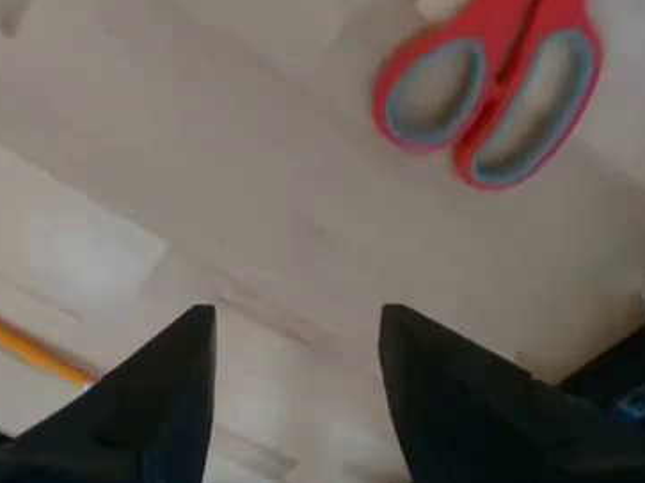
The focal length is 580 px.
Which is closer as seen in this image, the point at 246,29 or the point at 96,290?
the point at 246,29

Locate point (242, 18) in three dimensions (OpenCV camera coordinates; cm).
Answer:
(-3.0, -8.1, 20.7)

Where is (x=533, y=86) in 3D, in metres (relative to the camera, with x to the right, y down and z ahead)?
(0.078, -0.059, 0.226)

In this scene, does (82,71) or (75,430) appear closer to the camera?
(75,430)

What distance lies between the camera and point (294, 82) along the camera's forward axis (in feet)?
0.73

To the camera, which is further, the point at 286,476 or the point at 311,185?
the point at 286,476

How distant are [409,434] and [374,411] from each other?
0.23 meters

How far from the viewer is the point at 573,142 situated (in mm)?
241

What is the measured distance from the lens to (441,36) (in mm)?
211

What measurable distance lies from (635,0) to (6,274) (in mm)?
287

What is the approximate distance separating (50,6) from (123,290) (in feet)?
0.44

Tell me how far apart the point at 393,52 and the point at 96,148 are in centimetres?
12.6

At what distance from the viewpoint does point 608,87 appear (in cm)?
22.8

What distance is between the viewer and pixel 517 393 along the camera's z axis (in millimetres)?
73

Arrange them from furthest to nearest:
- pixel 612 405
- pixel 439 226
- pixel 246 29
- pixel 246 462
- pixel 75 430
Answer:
pixel 246 462, pixel 612 405, pixel 439 226, pixel 246 29, pixel 75 430

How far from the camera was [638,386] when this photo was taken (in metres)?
0.29

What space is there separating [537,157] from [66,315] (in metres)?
0.23

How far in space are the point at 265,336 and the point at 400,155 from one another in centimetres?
11.6

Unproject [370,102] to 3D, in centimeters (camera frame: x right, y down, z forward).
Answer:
(1.8, -5.4, 22.7)

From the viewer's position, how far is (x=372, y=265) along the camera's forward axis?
0.27 metres

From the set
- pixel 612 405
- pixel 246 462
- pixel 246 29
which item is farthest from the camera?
pixel 246 462

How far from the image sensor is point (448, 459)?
0.09m

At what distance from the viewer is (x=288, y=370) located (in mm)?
308
